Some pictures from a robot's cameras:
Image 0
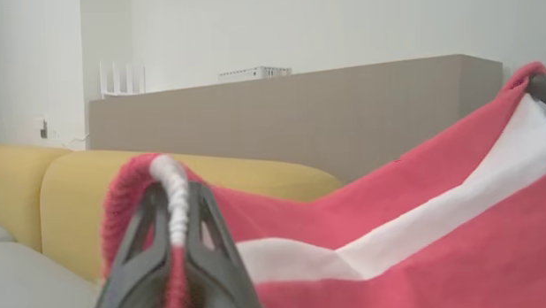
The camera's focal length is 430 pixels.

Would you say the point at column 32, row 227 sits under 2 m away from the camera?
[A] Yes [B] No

[A] Yes

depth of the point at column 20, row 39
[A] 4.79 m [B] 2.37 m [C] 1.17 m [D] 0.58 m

[B] 2.37 m

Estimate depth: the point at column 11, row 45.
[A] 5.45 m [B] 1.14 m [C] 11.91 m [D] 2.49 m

[D] 2.49 m

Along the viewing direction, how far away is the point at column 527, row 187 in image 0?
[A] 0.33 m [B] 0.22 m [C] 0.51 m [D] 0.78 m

[B] 0.22 m

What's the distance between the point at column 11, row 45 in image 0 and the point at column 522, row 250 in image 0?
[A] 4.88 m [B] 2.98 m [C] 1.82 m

[B] 2.98 m

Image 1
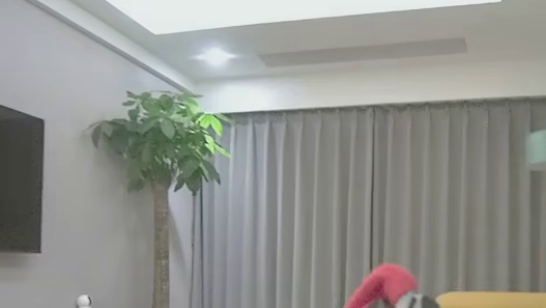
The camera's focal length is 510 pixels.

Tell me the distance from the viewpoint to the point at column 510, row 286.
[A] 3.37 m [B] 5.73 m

[A] 3.37 m

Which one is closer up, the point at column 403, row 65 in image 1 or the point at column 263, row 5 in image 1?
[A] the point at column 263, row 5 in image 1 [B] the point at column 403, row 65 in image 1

[A] the point at column 263, row 5 in image 1

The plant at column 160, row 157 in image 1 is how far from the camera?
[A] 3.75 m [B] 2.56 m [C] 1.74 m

[A] 3.75 m

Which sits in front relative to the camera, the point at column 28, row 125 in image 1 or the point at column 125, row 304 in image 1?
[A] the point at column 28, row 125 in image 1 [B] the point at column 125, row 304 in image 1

[A] the point at column 28, row 125 in image 1

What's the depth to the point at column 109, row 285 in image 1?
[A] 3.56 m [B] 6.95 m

[A] 3.56 m

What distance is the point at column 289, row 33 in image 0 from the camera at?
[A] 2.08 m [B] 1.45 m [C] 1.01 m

[B] 1.45 m

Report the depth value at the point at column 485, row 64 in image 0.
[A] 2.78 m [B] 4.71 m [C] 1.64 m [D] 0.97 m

[D] 0.97 m

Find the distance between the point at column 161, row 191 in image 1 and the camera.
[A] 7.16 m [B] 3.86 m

[B] 3.86 m

